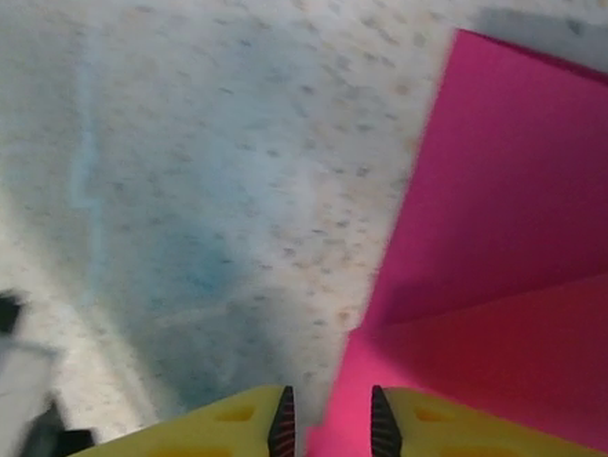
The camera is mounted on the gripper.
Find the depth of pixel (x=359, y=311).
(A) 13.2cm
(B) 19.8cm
(A)
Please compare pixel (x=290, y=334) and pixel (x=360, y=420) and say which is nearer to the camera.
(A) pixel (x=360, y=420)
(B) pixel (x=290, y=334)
(A)
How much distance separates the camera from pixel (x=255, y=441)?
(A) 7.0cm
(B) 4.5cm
(A)
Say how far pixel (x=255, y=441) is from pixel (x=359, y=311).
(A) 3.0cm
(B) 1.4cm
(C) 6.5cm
(C)
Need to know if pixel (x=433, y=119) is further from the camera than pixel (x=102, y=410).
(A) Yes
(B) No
(B)
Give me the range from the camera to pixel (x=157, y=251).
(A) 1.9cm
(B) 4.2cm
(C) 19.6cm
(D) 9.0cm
(C)
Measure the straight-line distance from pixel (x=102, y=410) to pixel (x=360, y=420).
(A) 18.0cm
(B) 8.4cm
(A)
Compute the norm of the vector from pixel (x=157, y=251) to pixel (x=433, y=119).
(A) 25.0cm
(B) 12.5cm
(B)
